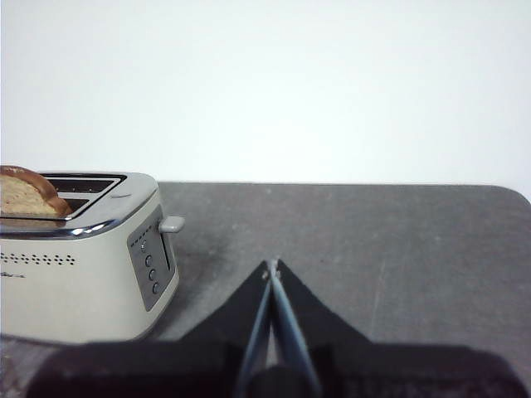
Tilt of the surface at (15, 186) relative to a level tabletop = 87 deg
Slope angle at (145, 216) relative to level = 89 deg
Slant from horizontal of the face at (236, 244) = 0 deg
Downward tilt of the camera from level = 28 deg
